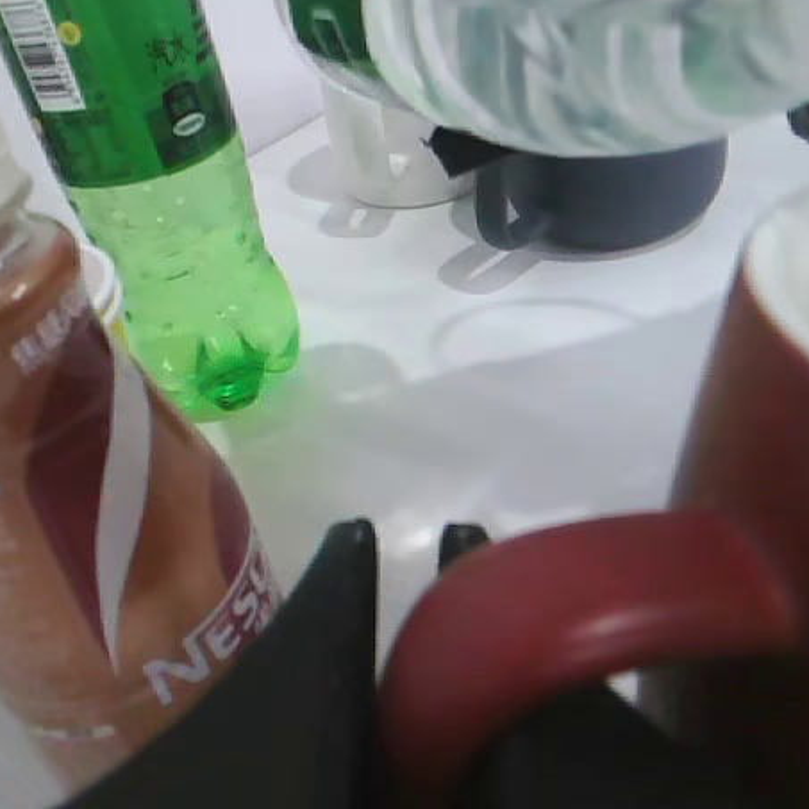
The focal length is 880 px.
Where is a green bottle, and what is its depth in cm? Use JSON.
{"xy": [102, 31], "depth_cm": 23.9}
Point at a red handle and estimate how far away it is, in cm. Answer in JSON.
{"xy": [550, 611], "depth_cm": 6.8}
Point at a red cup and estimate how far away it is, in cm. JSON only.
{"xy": [781, 604], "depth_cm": 6.9}
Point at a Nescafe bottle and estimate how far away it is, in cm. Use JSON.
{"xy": [106, 581], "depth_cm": 14.5}
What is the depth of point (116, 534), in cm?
14.4
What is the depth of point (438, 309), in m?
0.348
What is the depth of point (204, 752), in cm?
6.7
